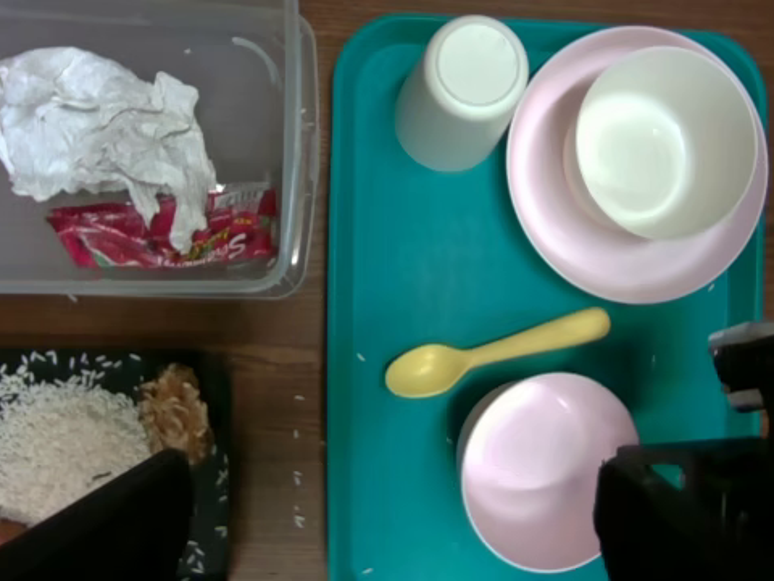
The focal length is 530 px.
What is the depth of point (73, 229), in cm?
31.0
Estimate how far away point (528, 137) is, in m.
0.356
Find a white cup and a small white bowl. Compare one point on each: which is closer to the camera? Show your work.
White cup: at (465, 86), depth: about 27.4 cm
Small white bowl: at (665, 137), depth: about 37.2 cm
Depths: 27.4 < 37.2
Answer: white cup
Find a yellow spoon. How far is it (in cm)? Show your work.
Location: (424, 372)
Edges: (385, 380), (609, 330)
Span in the image = sqrt((609 - 385)^2 + (380 - 330)^2) = 230 px
Actual span: about 15.8 cm
Depth = focal length * actual span / span in the image = 530 * 15.8 / 230 = 36.4 cm
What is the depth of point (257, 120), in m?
0.345
